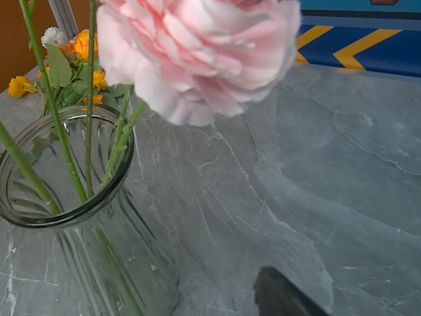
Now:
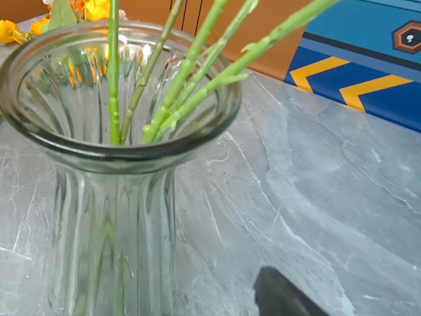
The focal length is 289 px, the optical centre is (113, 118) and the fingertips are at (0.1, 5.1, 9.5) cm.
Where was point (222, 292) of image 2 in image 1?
[212, 286]
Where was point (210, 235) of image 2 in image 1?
[202, 237]
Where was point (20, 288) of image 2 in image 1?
[52, 310]
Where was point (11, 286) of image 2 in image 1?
[45, 309]
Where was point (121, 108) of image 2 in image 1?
[78, 167]
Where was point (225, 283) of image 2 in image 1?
[215, 277]
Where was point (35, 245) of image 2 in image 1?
[60, 273]
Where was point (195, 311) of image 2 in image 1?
[189, 307]
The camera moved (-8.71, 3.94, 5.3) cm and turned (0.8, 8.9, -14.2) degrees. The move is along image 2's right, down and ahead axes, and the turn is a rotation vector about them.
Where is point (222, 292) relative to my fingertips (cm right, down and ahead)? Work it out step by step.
In image 1: (212, 286)
Lens distortion: small
Corrected for the turn = (212, 286) rotated by (-0.8, -8.9, 14.2) degrees = (122, 300)
Shift in x = 122 − 222 = -100 px
Pixels from centre = 122 − 113 = 9 px
Depth = (focal length × move right − pixels from centre × move ahead) ÷ shift = (289 × (-8.71) − 9 × 5.3) ÷ (-100) = (-2517.19 − 47.7) ÷ (-100) = -2564.89 ÷ (-100) = 25.6 cm
Right of the camera ≈ 9.8 cm
Down from the camera ≈ 14.3 cm
From the fingertips = (right, down, depth) − fingertips = (9.8, 14.3, 25.6) − (0.1, 5.1, 9.5) = (9.7, 9.2, 16.1) cm
Between the fingers? no
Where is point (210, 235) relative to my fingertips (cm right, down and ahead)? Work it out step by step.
In image 1: (202, 237)
Lens distortion: small
Corrected for the turn = (202, 237) rotated by (-0.8, -8.9, 14.2) degrees = (124, 251)
Shift in x = 124 − 210 = -86 px
Pixels from centre = 124 − 113 = 11 px
Depth = (focal length × move right − pixels from centre × move ahead) ÷ shift = (289 × (-8.71) − 11 × 5.3) ÷ (-86) = (-2517.19 − 58.3) ÷ (-86) = -2575.49 ÷ (-86) = 29.9 cm
Right of the camera ≈ 10.1 cm
Down from the camera ≈ 11.4 cm
From the fingertips = (right, down, depth) − fingertips = (10.1, 11.4, 29.9) − (0.1, 5.1, 9.5) = (10.0, 6.3, 20.4) cm
Between the fingers? no
